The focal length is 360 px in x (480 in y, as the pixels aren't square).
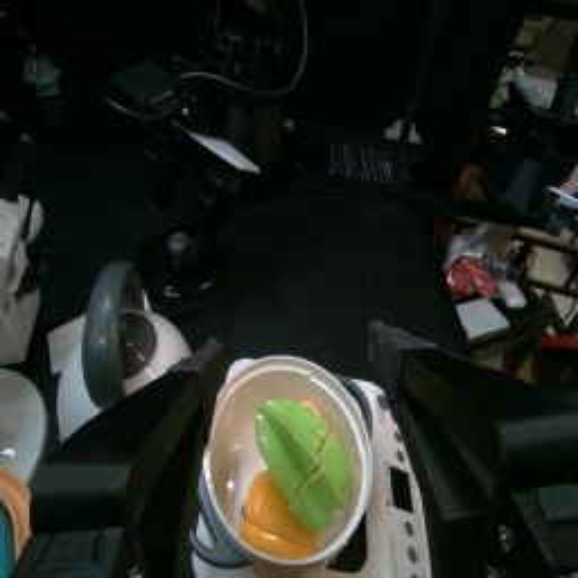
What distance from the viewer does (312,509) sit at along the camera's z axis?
0.902 feet
